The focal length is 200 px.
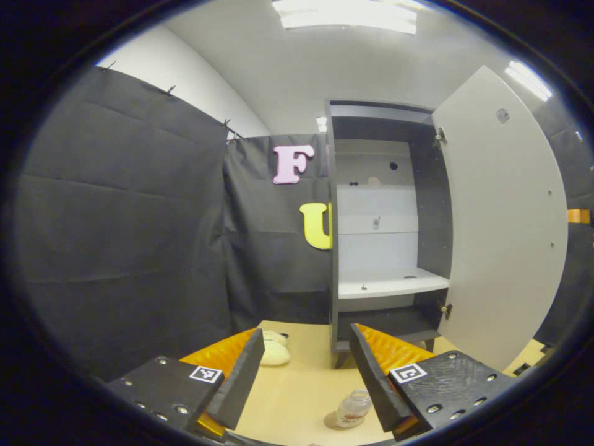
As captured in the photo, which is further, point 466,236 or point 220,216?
point 220,216

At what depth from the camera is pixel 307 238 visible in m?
1.204

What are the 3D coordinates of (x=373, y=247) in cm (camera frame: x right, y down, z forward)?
(31.3, 11.4, 76.3)

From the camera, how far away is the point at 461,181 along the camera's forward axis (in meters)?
0.403

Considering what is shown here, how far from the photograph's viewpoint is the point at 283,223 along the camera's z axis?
1.242m

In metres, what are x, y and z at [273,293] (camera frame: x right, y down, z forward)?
(-0.147, 0.480, 1.118)

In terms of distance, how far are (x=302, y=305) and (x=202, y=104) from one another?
86.80 inches

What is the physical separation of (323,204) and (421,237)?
0.686 m

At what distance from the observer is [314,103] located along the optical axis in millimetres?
2603

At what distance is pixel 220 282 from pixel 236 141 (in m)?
1.188

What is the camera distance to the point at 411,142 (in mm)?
718

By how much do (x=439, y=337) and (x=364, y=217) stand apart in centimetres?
67.6

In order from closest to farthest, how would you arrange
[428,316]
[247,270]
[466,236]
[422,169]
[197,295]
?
[466,236], [428,316], [422,169], [197,295], [247,270]

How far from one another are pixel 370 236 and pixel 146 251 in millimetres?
957

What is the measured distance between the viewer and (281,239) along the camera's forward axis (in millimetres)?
1168

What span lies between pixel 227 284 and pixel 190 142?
3.332 ft

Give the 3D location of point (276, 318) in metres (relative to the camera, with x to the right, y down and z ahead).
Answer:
(-0.135, 0.670, 1.089)

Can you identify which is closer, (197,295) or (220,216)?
(197,295)

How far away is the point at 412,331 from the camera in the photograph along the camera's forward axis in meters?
0.491

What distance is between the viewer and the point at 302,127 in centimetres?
338.4

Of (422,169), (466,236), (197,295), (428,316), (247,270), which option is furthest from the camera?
(247,270)

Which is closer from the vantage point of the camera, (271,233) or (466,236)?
(466,236)

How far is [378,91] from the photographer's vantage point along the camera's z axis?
2.062 metres
